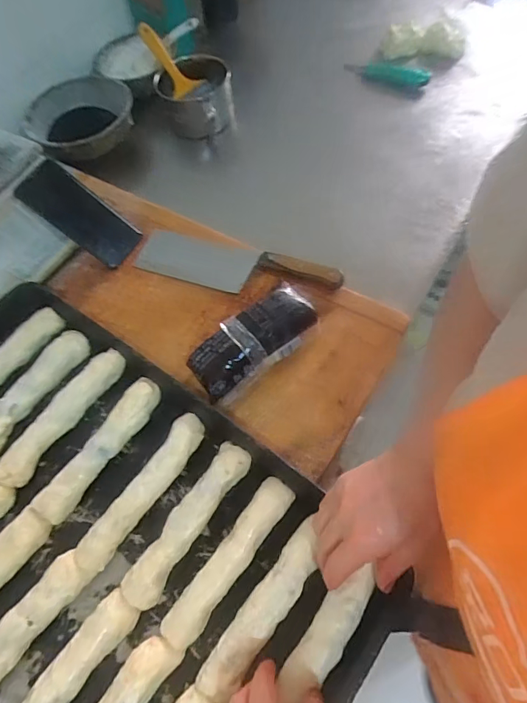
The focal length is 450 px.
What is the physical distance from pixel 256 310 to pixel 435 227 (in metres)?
0.33

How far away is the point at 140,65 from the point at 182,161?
0.683 ft

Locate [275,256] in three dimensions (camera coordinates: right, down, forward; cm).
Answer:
(1.6, -13.0, 61.4)

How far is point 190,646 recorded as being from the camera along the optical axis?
1.383 ft

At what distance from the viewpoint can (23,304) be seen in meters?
0.59

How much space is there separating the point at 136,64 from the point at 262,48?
27.9 centimetres

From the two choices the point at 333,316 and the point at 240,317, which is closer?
the point at 240,317

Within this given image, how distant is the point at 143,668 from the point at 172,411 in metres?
0.25

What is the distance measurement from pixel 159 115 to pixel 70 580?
0.72 metres

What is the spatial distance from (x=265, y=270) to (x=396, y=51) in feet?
1.64

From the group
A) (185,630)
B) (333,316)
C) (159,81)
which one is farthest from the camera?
(159,81)

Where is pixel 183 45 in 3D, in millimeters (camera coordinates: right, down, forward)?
(-145, -556, 812)

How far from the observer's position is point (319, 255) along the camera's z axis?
680 mm

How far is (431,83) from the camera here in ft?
2.48

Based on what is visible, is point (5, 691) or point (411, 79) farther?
point (411, 79)

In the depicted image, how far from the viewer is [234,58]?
982mm

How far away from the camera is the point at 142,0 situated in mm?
814

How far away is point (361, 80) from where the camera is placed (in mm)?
776

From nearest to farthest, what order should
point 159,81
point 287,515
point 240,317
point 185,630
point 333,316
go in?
point 185,630 → point 287,515 → point 240,317 → point 333,316 → point 159,81

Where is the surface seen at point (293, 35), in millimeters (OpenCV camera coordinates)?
(59, -637, 900)

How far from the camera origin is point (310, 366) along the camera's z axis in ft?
1.85

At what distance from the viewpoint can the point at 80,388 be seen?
1.742ft
